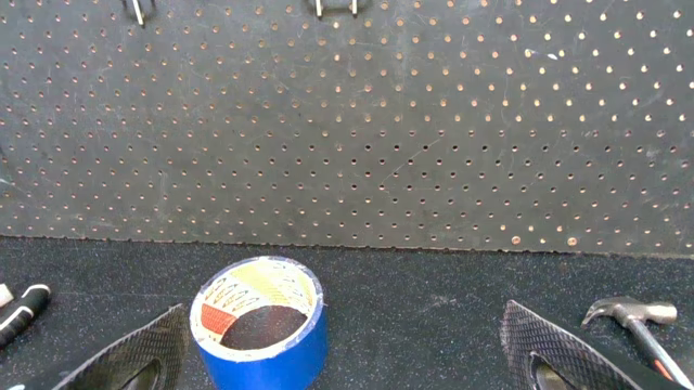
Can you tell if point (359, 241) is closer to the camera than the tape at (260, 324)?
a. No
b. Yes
a. No
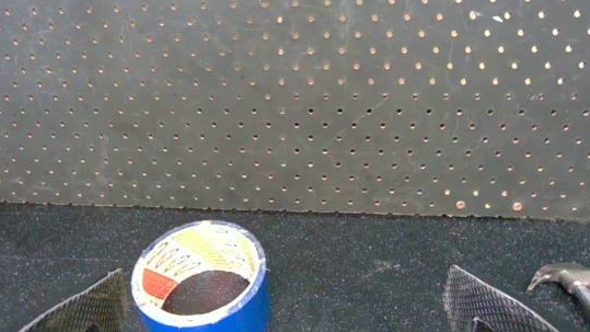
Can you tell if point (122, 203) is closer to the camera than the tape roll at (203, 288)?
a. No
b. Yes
a. No
